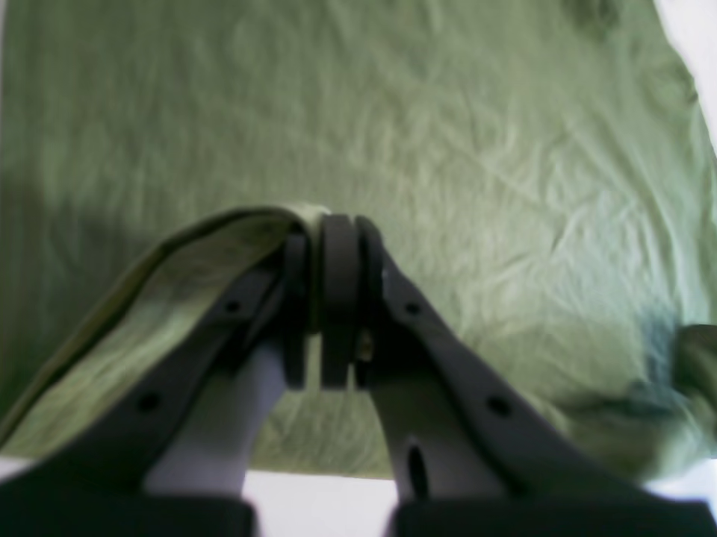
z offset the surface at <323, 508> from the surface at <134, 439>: 15.7 centimeters
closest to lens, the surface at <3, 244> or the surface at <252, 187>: the surface at <3, 244>
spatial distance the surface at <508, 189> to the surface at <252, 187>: 18.5 centimeters
